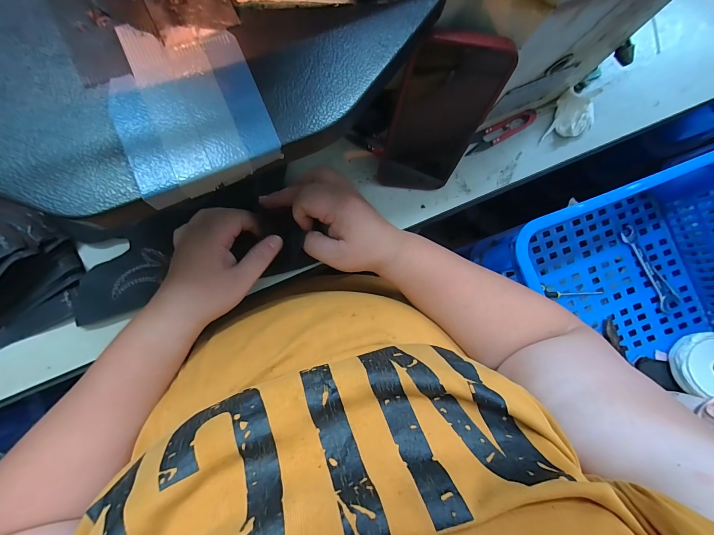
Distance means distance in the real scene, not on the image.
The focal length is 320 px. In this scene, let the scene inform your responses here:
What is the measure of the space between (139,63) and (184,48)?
2.5 centimetres

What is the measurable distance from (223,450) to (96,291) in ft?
0.795

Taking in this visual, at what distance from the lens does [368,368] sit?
8.16 inches

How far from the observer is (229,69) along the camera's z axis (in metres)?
0.179

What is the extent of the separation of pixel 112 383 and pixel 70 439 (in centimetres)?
4.4

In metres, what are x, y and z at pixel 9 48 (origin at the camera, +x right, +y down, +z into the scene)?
(-0.179, -0.113, 0.164)

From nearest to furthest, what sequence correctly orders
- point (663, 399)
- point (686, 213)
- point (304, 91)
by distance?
point (304, 91) < point (663, 399) < point (686, 213)

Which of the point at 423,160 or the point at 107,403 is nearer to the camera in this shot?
the point at 107,403

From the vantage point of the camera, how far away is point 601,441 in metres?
0.188

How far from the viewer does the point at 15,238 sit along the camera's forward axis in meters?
0.293

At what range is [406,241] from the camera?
318mm

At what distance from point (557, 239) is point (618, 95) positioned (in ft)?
0.790

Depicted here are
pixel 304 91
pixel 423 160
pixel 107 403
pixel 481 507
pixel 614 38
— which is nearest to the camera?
pixel 481 507

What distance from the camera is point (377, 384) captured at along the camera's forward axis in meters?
0.200

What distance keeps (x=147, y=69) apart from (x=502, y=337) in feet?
1.077

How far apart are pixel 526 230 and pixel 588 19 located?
0.235 m

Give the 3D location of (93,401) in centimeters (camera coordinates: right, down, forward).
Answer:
(-20.6, 10.4, 24.9)

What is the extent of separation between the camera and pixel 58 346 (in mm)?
322

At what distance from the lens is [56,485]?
22.7 cm

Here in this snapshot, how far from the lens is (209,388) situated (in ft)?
0.855

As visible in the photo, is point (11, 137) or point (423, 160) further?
point (423, 160)

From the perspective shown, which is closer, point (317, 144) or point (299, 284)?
point (317, 144)

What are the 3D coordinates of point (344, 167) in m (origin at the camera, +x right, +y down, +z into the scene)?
(-0.015, -0.117, 0.375)
